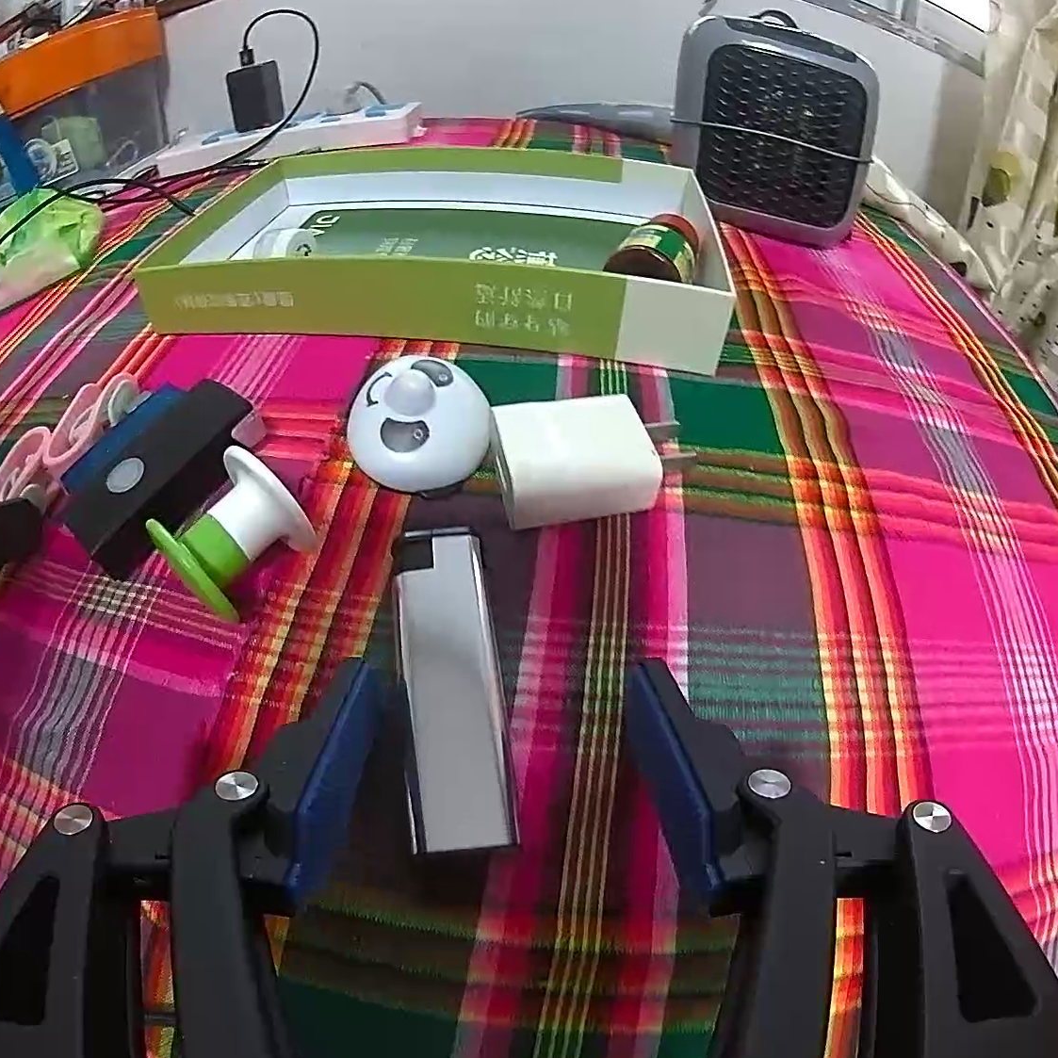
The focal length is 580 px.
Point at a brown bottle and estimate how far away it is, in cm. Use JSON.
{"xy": [663, 249], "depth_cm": 19.2}
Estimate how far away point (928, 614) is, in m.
0.131
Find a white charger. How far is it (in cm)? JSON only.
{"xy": [577, 461], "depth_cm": 14.1}
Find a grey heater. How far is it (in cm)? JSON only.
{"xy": [779, 131], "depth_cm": 22.9}
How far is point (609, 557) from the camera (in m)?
0.146
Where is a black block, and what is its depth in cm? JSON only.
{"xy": [153, 475], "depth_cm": 13.9}
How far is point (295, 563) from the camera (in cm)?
14.6
